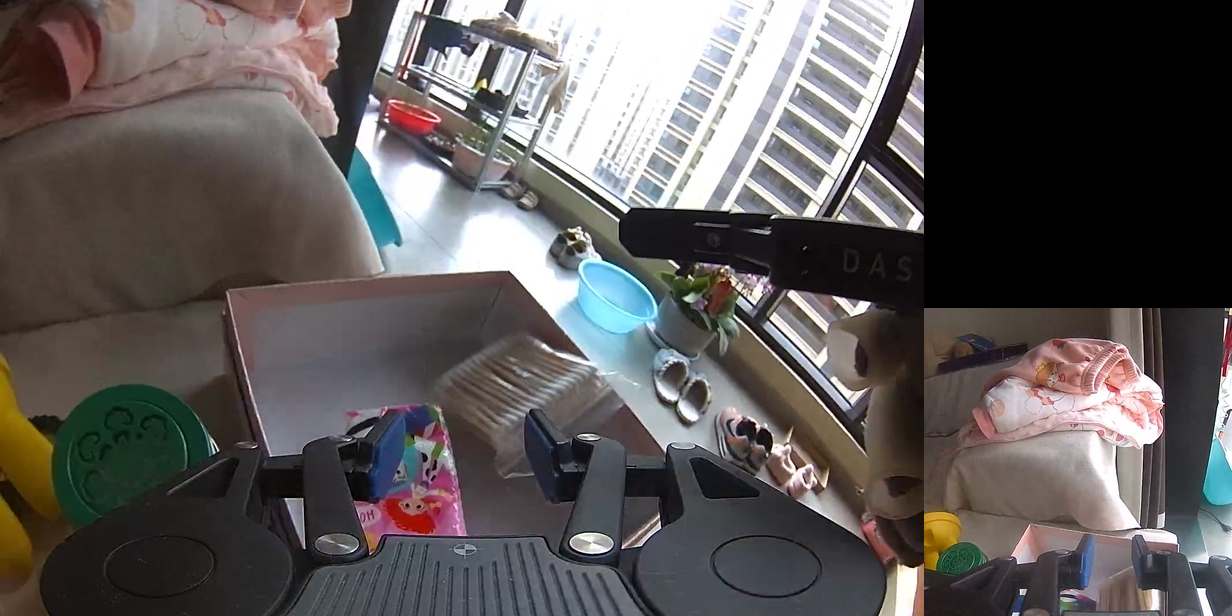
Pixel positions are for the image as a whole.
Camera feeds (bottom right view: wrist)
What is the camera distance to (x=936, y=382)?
1.006m

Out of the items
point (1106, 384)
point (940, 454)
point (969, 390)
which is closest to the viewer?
point (1106, 384)

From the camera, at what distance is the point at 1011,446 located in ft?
1.294

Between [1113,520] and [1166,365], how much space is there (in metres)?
0.588

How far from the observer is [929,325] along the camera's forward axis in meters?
1.083

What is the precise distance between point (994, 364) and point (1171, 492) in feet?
2.936

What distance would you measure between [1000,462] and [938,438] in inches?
32.69

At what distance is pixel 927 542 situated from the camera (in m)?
0.332

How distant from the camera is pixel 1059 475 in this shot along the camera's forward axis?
359 millimetres

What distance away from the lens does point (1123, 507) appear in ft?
1.182

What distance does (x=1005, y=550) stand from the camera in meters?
0.377

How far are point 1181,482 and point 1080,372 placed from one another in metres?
0.759

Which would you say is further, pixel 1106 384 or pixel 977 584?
pixel 1106 384

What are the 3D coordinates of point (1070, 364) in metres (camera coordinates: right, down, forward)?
(-0.015, -0.154, 0.386)

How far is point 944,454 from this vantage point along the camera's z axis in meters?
0.810

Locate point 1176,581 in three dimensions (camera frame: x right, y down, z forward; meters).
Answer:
(0.029, 0.036, 0.068)

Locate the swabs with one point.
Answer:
(1125, 592)

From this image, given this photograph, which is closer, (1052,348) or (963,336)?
(1052,348)

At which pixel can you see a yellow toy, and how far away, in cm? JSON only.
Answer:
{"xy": [934, 530], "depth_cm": 33.1}

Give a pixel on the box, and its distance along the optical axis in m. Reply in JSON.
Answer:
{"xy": [1040, 534], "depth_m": 0.330}
